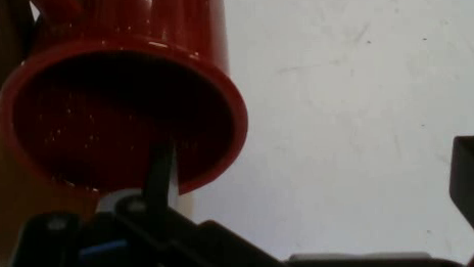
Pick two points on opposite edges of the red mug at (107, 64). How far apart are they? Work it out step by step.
Actual size ≈ 7.6 cm
Endpoints: (25, 62), (227, 67)
Size in the image = √((227 − 25)² + (67 − 62)²) = 202 px
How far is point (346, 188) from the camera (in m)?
0.330
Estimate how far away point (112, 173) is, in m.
0.281
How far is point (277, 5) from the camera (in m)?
0.420
